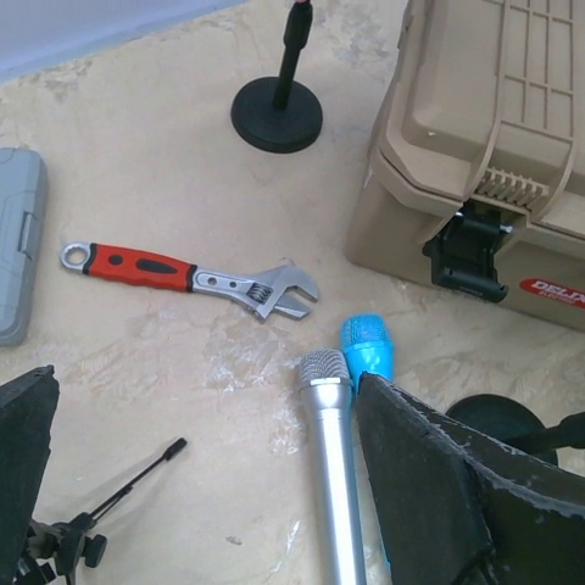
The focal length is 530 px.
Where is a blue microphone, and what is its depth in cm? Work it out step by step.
Position in the image: (366, 341)
Edges: (345, 357), (391, 341)
Size in pixels = sqrt((391 - 345)^2 + (357 - 341)^2) = 49 px
True size: about 4.3 cm
Distance = focal length * true size / size in pixels = 530 * 4.3 / 49 = 46.5 cm
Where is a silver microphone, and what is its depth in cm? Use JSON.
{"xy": [326, 390], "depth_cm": 45.0}
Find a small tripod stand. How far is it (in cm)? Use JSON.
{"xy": [61, 541], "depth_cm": 34.3}
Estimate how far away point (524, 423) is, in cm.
48.1
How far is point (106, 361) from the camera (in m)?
0.483
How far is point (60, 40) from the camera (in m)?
0.639
